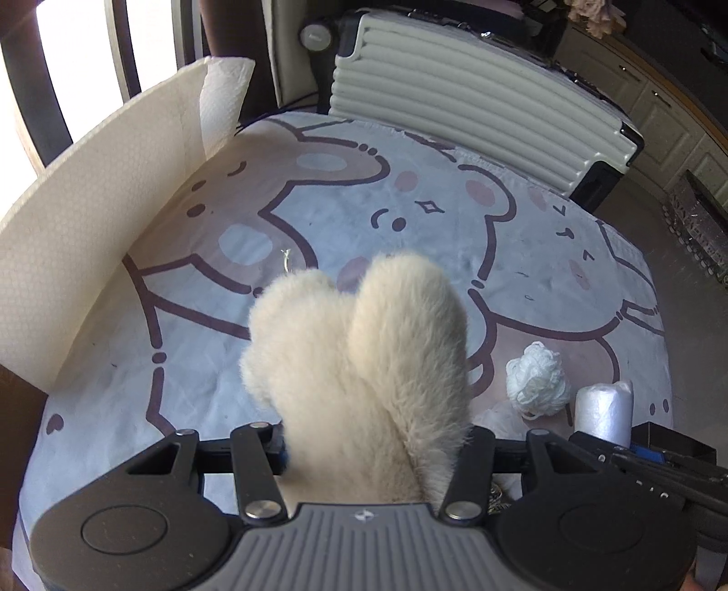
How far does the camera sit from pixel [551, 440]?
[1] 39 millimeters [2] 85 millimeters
[2] 85 millimeters
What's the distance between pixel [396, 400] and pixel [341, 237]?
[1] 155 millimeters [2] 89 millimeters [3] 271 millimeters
[3] 271 millimeters
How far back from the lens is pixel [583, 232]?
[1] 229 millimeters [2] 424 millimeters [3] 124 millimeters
[2] 424 millimeters
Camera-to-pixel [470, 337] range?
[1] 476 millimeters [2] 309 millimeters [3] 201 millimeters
[2] 309 millimeters
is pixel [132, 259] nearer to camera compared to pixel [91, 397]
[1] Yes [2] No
[2] No
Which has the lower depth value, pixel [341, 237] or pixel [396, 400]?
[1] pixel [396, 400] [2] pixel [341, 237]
[1] pixel [396, 400]
